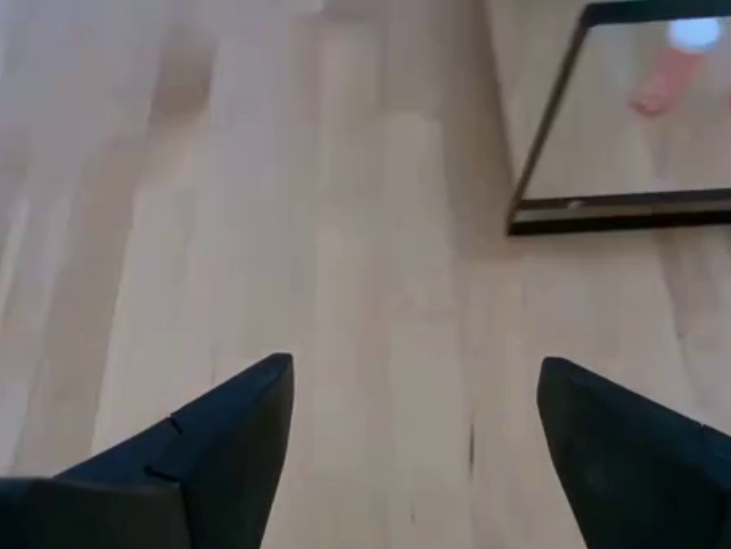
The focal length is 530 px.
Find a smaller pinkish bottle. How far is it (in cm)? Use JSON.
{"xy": [692, 34], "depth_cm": 29.0}
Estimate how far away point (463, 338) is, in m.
0.343
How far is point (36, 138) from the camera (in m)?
0.424
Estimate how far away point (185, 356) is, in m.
0.349
